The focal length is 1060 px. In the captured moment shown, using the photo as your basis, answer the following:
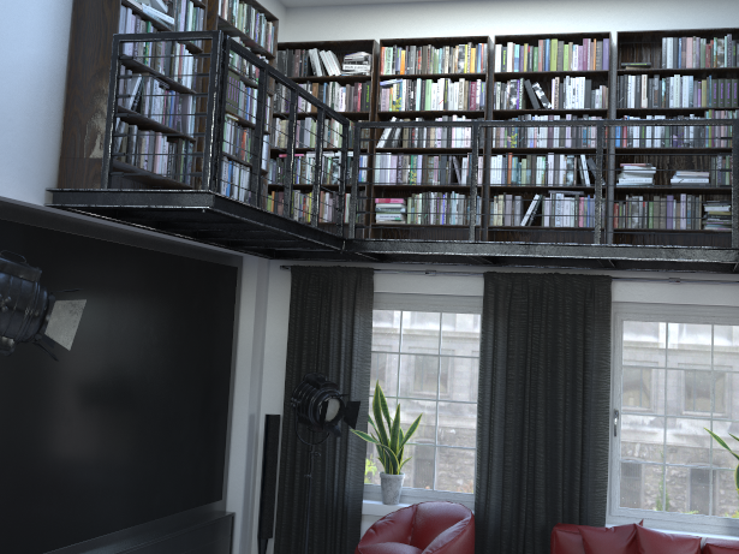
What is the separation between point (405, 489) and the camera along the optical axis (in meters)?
8.27

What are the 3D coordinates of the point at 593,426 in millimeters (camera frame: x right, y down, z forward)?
(1590, 1055, 7664)

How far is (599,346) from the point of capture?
7.70 m

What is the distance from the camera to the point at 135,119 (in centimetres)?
601

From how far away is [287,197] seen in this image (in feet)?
21.0

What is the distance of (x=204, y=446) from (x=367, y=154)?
243 centimetres

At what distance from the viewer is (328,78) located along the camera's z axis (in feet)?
27.3

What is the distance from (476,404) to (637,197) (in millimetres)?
1984

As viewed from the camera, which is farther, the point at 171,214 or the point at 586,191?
the point at 586,191

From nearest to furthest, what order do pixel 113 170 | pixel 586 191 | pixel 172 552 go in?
pixel 113 170 → pixel 172 552 → pixel 586 191

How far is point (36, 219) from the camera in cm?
570

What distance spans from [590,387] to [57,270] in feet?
12.7

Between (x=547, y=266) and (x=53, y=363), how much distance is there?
12.0 ft

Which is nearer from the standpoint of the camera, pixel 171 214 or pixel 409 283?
pixel 171 214

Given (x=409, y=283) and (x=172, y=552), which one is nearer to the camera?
(x=172, y=552)

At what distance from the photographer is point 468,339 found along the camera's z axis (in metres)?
8.24

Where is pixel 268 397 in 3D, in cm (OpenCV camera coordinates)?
(-80, 95, 852)

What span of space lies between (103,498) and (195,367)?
1.36 metres

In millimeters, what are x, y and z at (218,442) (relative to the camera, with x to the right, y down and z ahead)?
(-1132, 1235, 8062)

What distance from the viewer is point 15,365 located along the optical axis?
18.4ft

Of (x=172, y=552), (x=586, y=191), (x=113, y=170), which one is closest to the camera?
(x=113, y=170)

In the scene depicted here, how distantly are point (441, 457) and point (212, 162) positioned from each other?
3733 mm

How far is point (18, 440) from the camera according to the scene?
5.66 metres
